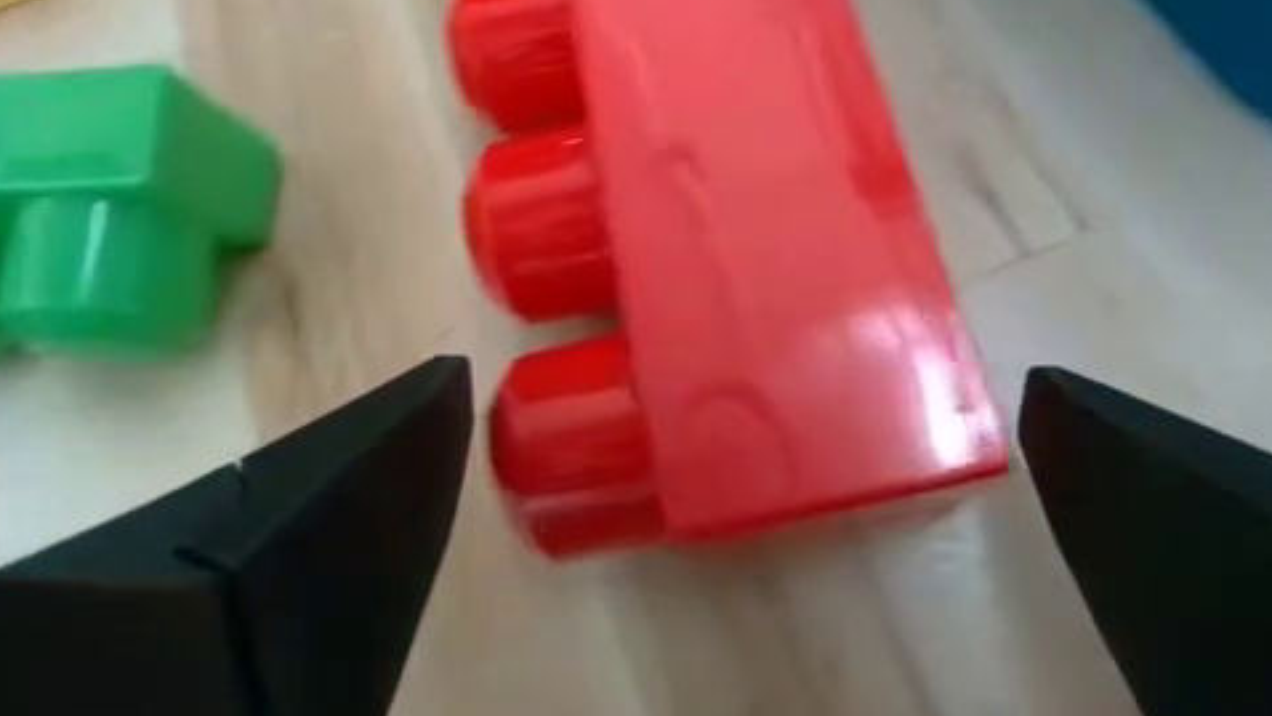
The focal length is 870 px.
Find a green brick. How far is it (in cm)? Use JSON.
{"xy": [43, 203], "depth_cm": 12.2}
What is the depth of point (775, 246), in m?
0.10
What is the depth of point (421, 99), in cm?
15.5
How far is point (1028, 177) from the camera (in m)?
0.14
